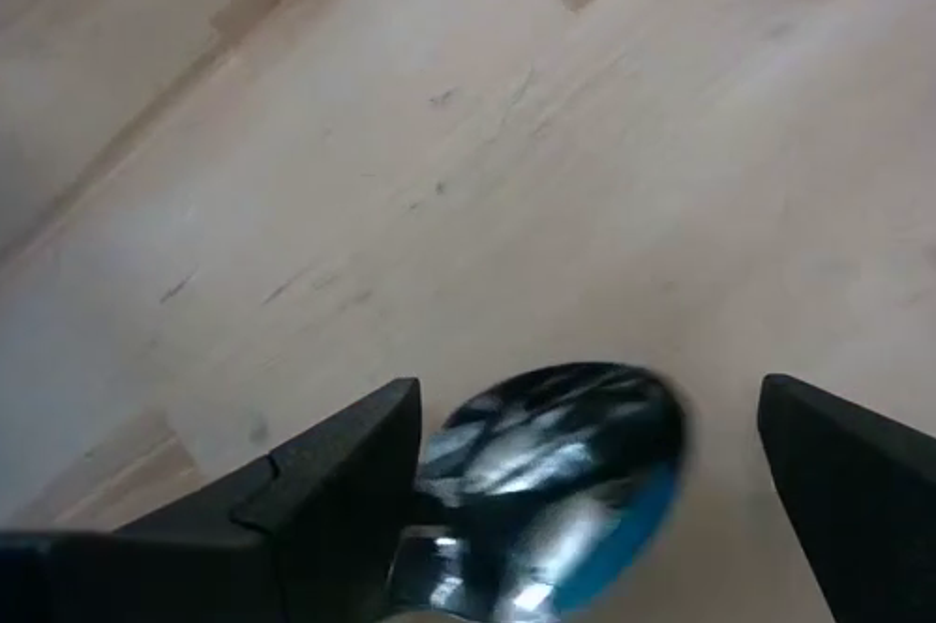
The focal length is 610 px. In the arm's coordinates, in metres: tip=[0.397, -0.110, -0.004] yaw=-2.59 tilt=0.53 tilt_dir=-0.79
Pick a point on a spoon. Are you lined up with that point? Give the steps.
Spoon: pixel (550, 466)
Spot straight below the gripper: (592, 400)
Error right in the picture ≈ -0.006 m
Error up in the picture ≈ -0.010 m
Picture right, in the arm's axes = (cos(yaw), sin(yaw)) = (cos(-2.59), sin(-2.59)) = (-0.852, -0.524)
Picture up, in the arm's axes = (-sin(yaw), cos(yaw)) = (0.524, -0.852)
Move = error right × picture right + error up × picture up = -0.006 × (-0.852, -0.524) + (-0.010) × (0.524, -0.852) = (0.000, 0.012) m
Target = tip + move = (0.397, -0.110) + (0.000, 0.012) = (0.397, -0.098) m
Distance to move = √(0.000² + 0.012²) = 0.012 m
Lined up (within 0.02 m)? 0.012 < 0.02, so yes
